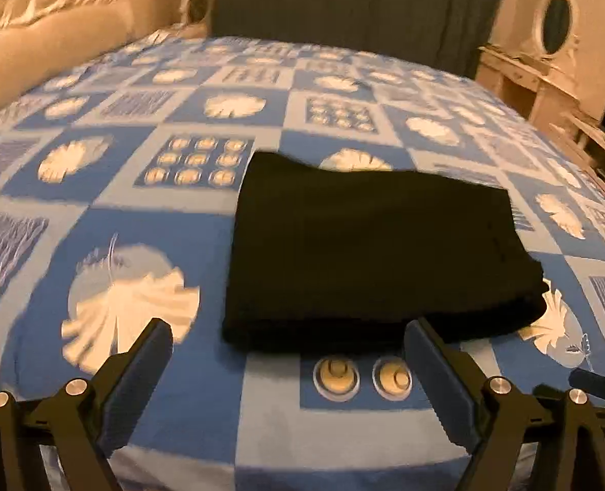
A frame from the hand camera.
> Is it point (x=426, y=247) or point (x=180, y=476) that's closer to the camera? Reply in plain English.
point (x=180, y=476)
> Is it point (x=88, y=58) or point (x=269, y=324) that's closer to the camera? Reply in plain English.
point (x=269, y=324)
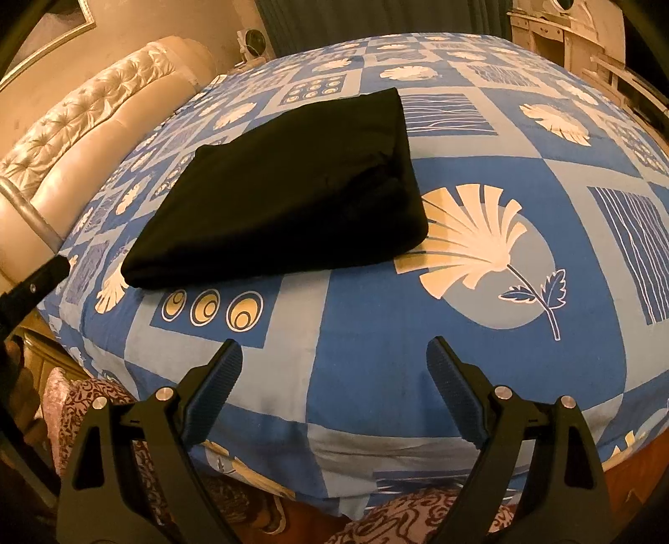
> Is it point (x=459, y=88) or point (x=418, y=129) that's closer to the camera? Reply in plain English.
point (x=418, y=129)
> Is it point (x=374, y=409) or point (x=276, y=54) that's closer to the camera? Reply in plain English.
point (x=374, y=409)
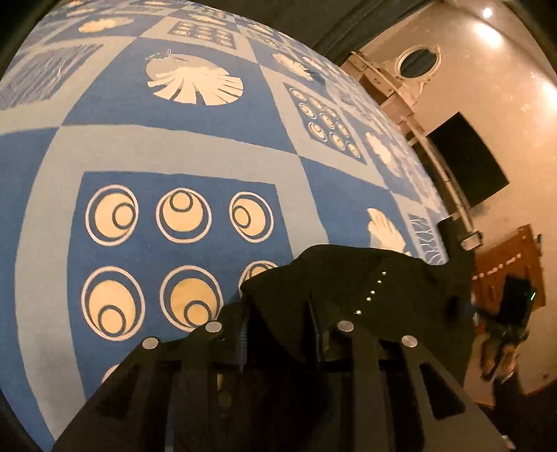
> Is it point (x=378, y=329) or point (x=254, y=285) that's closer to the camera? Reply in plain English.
point (x=254, y=285)
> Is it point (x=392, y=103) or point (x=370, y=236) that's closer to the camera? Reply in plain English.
point (x=370, y=236)
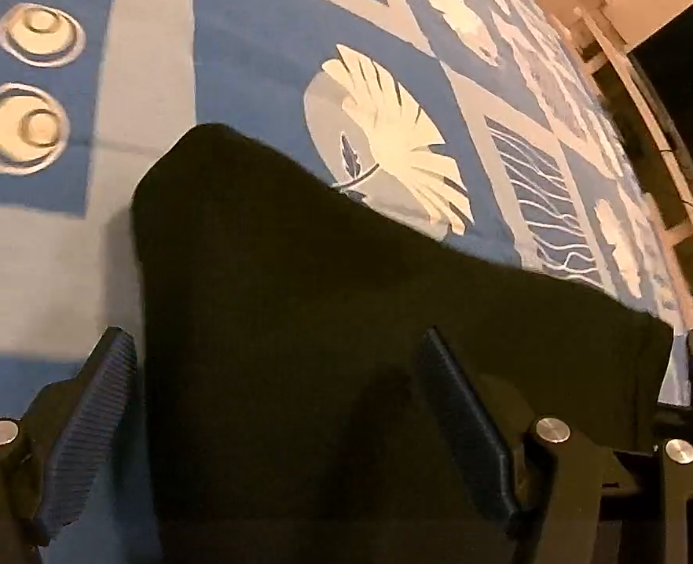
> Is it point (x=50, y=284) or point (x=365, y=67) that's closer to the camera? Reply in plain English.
point (x=50, y=284)
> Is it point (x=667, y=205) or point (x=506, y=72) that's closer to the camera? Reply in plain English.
point (x=506, y=72)
